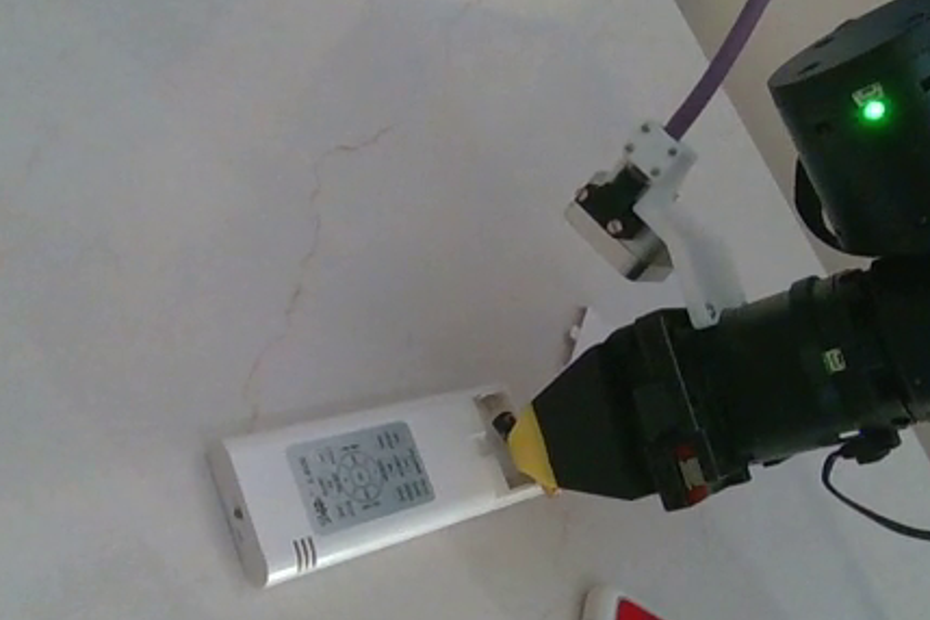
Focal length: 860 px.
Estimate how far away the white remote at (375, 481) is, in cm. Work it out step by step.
Real size ≈ 5.4 cm
Opposite edges: (354, 410), (394, 543)
Size in pixels = sqrt((394 - 354)^2 + (543 - 410)^2) = 139 px
Distance from the camera = focal length * real size / size in pixels = 860 * 5.4 / 139 = 33.4 cm
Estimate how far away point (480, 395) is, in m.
0.39
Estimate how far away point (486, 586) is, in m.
0.36
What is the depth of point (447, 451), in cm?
36.0
